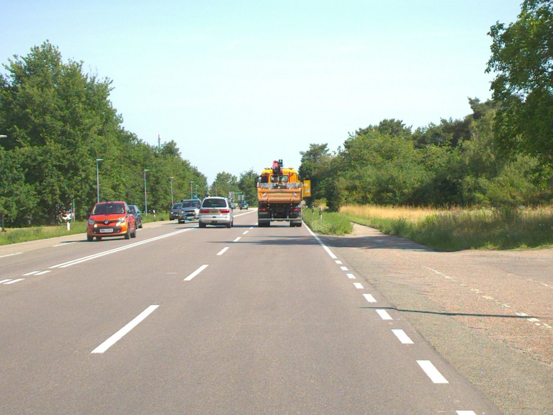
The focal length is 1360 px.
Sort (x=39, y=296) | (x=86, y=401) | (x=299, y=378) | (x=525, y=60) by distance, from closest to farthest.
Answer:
1. (x=86, y=401)
2. (x=299, y=378)
3. (x=39, y=296)
4. (x=525, y=60)

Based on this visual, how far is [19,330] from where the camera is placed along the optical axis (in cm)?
1570

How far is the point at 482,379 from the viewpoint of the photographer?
11.6 meters

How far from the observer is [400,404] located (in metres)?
10.1

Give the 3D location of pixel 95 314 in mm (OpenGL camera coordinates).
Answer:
(-2358, -1390, -17791)

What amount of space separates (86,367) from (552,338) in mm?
5922

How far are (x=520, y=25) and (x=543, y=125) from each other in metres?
5.59

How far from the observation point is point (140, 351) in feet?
44.6

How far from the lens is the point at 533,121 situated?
45.1 metres

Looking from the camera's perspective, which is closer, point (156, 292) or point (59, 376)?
point (59, 376)

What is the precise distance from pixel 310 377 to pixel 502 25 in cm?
3754

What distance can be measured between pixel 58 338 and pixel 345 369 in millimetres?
4026

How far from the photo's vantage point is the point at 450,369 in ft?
39.8

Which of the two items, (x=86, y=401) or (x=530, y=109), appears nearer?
(x=86, y=401)

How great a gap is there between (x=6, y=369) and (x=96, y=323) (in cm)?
433

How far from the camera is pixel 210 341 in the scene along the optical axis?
47.4 ft

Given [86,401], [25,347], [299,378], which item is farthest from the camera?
[25,347]

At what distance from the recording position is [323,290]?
22.1 meters

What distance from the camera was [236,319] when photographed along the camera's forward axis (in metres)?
17.1

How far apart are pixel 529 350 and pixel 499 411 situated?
461cm

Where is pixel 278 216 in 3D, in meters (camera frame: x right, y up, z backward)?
(0.09, -0.48, -75.77)

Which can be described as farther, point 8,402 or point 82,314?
point 82,314

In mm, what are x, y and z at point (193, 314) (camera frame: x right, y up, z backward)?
(-1083, -1384, -17723)
